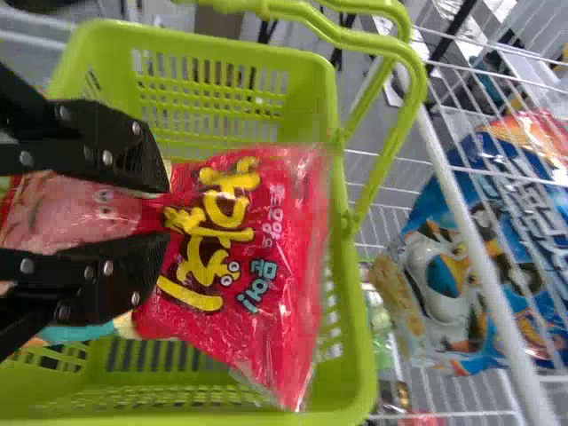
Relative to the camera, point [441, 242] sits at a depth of 17.5 inches.
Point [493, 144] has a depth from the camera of 16.1 inches.
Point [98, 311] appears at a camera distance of 5.3 inches.
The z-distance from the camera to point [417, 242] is 18.6 inches.
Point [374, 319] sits 30.1 inches from the camera.
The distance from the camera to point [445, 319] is 16.6 inches.
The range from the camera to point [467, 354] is 16.1 inches.
